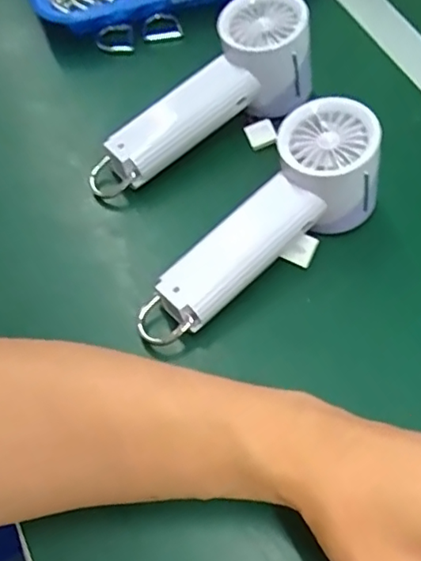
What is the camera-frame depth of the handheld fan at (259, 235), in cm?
36.3
